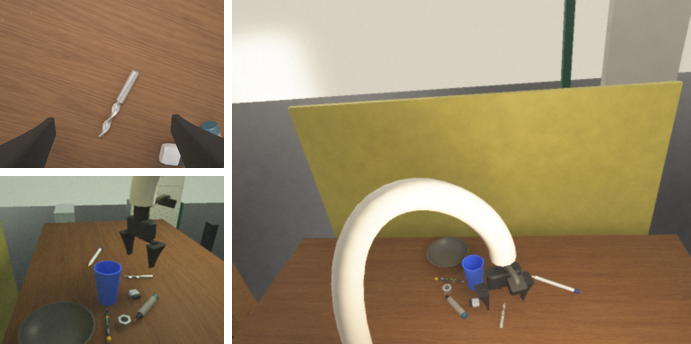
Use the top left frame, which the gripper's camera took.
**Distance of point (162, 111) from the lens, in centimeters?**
Looks like 22.1 cm.

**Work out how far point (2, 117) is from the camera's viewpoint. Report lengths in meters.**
Looks like 0.217 m.

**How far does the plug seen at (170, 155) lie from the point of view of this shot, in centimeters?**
About 22.3 cm from the camera.

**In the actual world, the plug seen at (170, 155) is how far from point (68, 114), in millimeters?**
Roughly 126 mm in a straight line.

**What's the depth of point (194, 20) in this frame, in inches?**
7.7 in from the camera.

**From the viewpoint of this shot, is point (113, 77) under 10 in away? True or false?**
True.

